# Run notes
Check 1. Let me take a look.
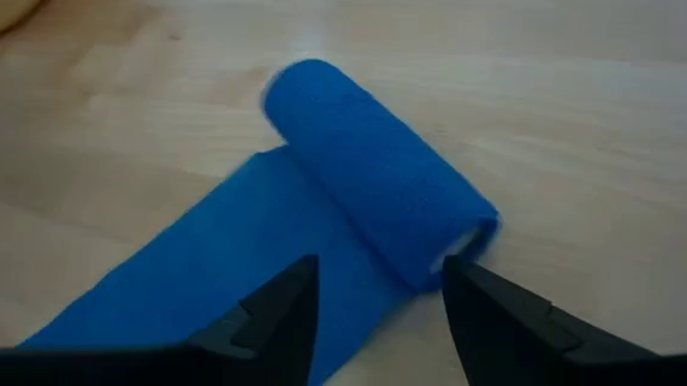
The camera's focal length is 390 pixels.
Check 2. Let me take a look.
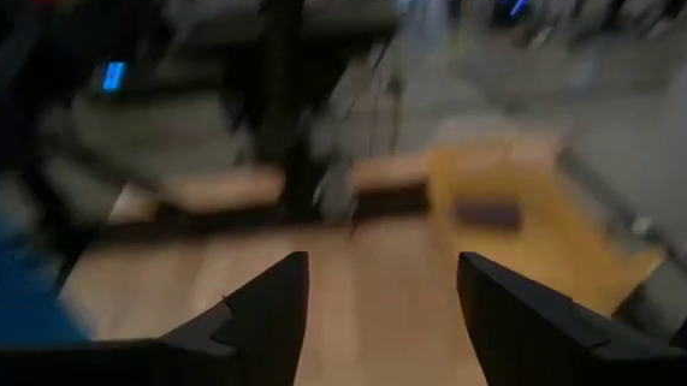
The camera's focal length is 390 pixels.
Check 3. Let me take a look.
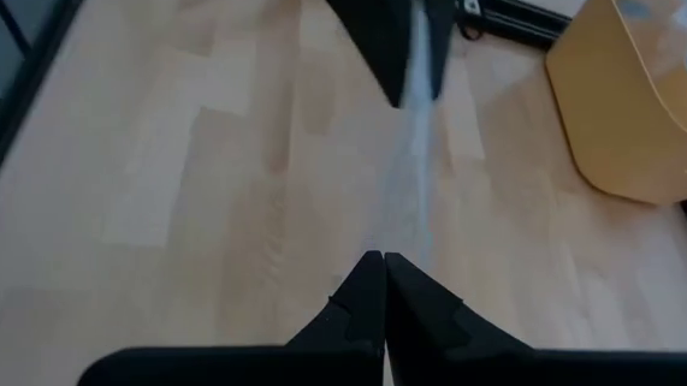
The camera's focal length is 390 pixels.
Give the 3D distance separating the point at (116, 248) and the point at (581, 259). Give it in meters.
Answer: Close to 0.434 meters.
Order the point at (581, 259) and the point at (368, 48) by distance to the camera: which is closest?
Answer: It looks like the point at (368, 48) is nearer.
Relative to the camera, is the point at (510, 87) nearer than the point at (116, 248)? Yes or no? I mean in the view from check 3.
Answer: no
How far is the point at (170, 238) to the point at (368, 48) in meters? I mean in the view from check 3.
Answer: It comes to 0.236 meters.
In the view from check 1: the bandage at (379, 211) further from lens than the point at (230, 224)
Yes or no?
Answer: no
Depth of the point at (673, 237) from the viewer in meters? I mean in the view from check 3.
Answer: About 0.463 meters.
